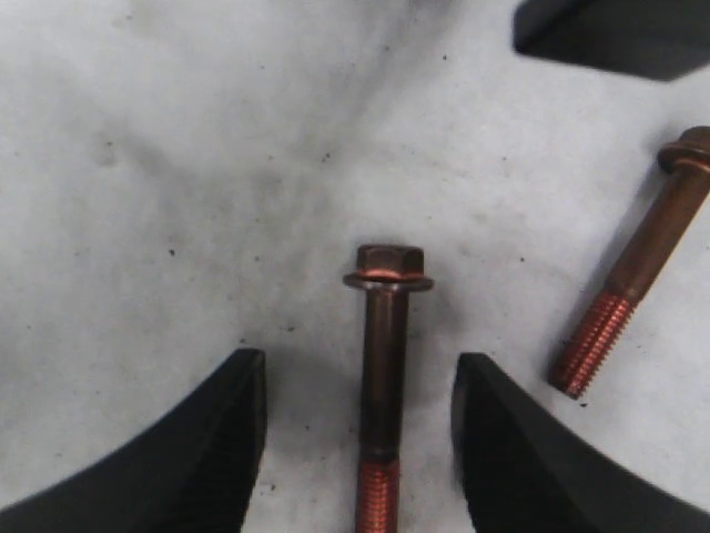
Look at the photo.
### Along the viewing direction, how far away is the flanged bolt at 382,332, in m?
0.119

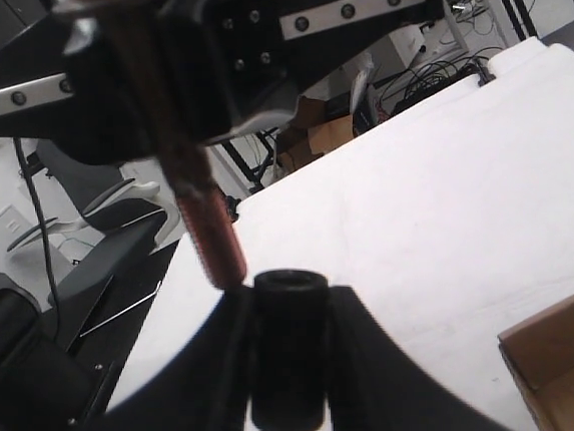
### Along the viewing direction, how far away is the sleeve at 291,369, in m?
0.108

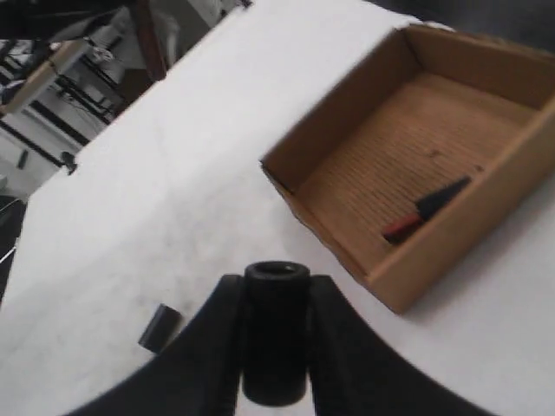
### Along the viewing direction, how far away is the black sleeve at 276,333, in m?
0.105

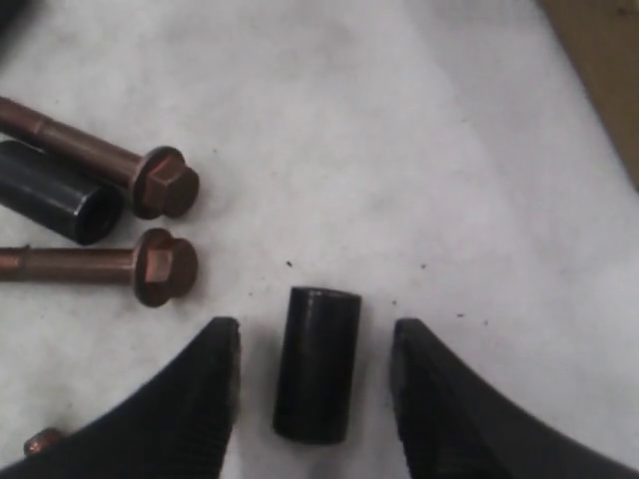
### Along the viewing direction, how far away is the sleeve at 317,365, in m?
0.120

